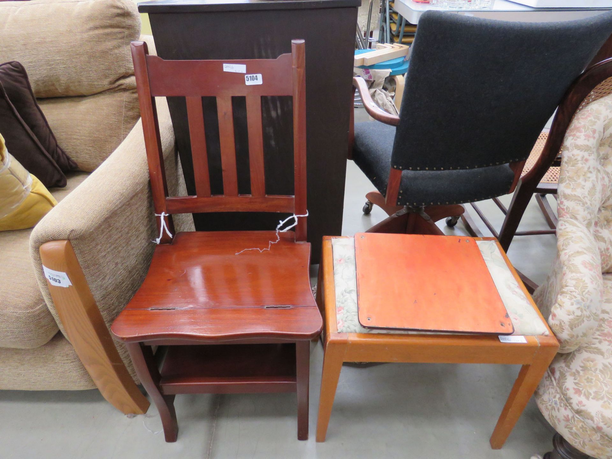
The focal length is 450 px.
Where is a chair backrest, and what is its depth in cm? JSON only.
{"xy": [223, 91], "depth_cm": 97.1}
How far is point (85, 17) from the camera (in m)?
1.230
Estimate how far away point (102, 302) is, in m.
0.947
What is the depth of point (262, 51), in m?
1.068
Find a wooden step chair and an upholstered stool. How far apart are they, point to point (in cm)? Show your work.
Wooden step chair: at (222, 273), depth ~ 98.5 cm
Upholstered stool: at (430, 344), depth ~ 88.2 cm
Gap in the image plane ~ 44.6 cm
Depth gap = 98.5 - 88.2 = 10.3 cm
Total distance = sqrt(gap in the image plane**2 + depth gap**2) = sqrt(44.6**2 + 10.3**2) = 45.8 cm
